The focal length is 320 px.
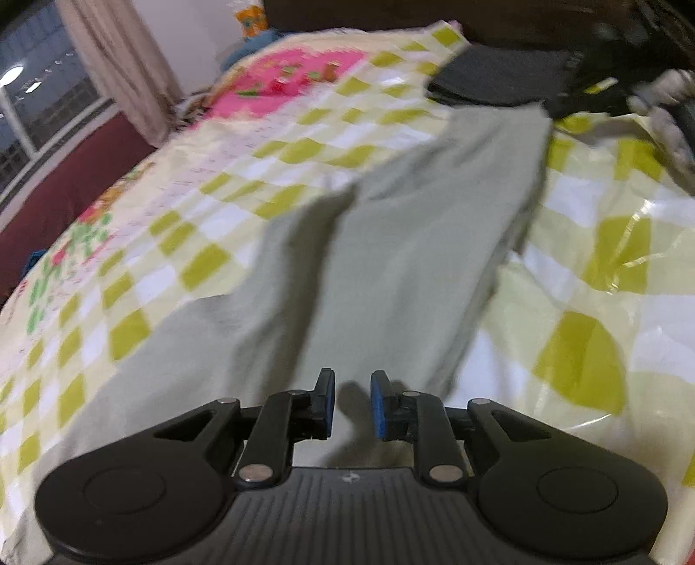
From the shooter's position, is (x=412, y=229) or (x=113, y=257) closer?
(x=412, y=229)

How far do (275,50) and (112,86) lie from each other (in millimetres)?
1487

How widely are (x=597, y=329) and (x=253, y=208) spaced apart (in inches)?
13.61

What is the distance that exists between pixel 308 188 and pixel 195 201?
0.818 ft

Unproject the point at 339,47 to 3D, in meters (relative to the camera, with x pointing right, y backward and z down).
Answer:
(-0.027, -0.622, -0.636)

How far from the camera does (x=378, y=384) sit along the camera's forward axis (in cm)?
12.0

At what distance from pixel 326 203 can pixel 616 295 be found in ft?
0.738

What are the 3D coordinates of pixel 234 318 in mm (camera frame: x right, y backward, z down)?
(-73, -198, 11)

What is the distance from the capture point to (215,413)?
0.273 feet

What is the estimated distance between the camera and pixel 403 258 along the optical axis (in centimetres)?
21.3

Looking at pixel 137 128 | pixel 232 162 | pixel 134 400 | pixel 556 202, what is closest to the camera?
pixel 134 400

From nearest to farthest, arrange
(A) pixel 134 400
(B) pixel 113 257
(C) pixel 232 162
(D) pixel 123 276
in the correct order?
(A) pixel 134 400 < (D) pixel 123 276 < (B) pixel 113 257 < (C) pixel 232 162

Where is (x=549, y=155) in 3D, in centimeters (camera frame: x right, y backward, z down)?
(20.1, -25.5, -14.7)

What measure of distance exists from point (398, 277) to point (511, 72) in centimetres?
40.6

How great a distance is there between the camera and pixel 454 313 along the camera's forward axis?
0.554ft

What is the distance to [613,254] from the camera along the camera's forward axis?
6.49 inches

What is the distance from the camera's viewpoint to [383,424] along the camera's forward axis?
98mm

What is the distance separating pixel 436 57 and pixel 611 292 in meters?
0.643

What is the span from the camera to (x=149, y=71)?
4.595ft

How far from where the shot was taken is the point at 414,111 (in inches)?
15.59

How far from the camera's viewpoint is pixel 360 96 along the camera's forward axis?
50.8 cm

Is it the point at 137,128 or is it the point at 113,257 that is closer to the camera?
the point at 113,257

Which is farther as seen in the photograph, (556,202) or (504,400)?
(556,202)
